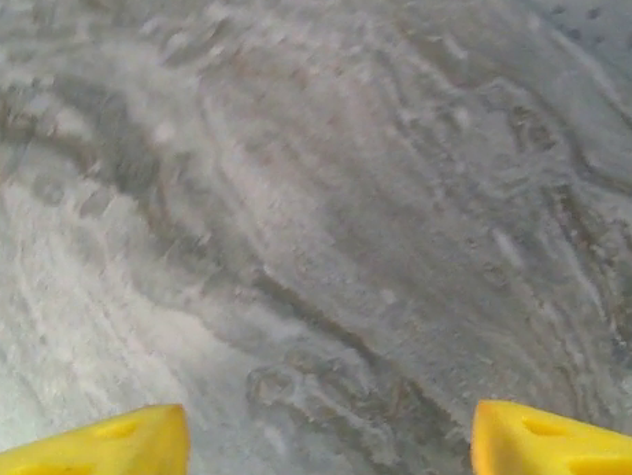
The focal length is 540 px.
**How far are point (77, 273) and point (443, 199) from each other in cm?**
25.4

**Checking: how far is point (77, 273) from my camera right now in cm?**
29.2

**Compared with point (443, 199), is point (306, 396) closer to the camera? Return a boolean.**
true

